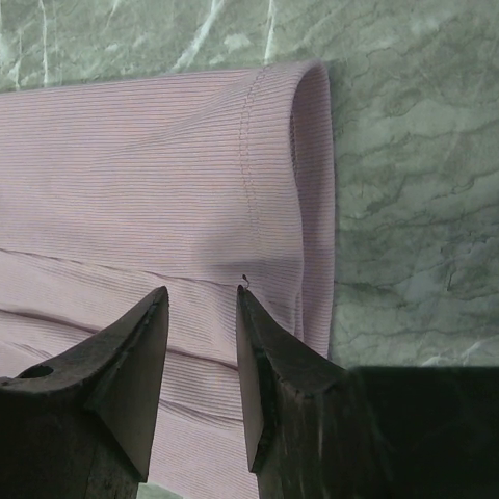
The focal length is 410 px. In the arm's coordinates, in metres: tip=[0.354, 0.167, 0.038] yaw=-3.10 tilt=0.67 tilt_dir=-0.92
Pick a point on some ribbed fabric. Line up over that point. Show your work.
Ribbed fabric: at (82, 156)
Where the gripper would land: (224, 276)
Offset right in the picture ≈ -0.068 m
Offset up in the picture ≈ 0.046 m
Picture right, in the arm's axes = (cos(yaw), sin(yaw)) = (cos(-3.10), sin(-3.10)) = (-0.999, -0.042)
Picture up, in the arm's axes = (-sin(yaw), cos(yaw)) = (0.042, -0.999)
Move = offset right · picture right + offset up · picture up = -0.068 · (-0.999, -0.042) + 0.046 · (0.042, -0.999) = (0.070, -0.043) m
New position = tip + move = (0.354, 0.167) + (0.070, -0.043) = (0.424, 0.124) m
Distance to move = √(0.070² + (-0.043)²) = 0.082 m
Lined up before the move (within 0.02 m)? 0.082 ≥ 0.02, so no
